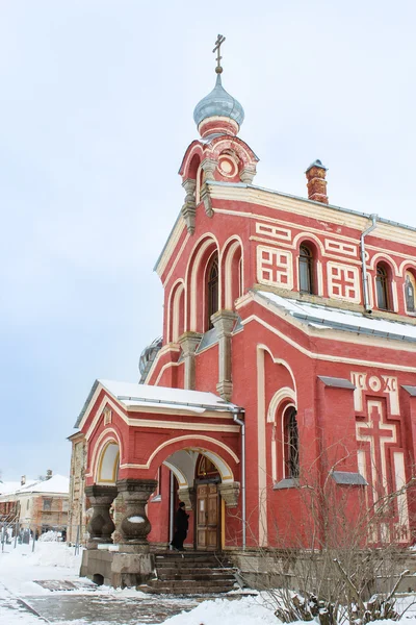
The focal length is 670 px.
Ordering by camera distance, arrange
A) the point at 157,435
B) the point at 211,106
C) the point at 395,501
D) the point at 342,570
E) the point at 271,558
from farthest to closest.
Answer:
1. the point at 211,106
2. the point at 157,435
3. the point at 395,501
4. the point at 271,558
5. the point at 342,570

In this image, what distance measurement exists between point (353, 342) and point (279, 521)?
13.2 feet

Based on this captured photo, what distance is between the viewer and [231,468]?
51.2 feet

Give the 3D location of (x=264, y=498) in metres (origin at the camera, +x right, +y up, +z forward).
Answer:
(1.23, -4.03, 14.59)

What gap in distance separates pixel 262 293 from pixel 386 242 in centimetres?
595

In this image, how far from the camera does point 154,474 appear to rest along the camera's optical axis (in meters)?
14.5

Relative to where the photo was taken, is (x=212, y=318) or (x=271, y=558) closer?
(x=271, y=558)

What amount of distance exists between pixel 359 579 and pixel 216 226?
500 inches

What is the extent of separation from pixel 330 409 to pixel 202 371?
6285 millimetres

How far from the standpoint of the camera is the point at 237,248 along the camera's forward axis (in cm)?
1838

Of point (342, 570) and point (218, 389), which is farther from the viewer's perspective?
point (218, 389)

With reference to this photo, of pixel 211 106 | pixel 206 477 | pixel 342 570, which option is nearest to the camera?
pixel 342 570

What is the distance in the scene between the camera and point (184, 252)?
20.8 m

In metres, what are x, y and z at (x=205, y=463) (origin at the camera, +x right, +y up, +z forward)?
(-0.07, -3.96, 17.72)

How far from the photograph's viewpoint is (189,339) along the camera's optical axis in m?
19.4

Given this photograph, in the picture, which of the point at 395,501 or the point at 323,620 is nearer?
the point at 323,620

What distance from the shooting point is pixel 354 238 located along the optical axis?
19703mm

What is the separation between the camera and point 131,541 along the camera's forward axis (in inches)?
544

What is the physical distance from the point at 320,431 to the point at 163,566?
4.50 meters

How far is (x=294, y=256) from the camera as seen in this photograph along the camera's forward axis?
18.3m

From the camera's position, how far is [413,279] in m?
21.0

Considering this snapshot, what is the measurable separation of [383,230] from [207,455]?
9.16 meters

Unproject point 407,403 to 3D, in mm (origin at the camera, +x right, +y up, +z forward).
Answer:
(4172, -1906, 14094)
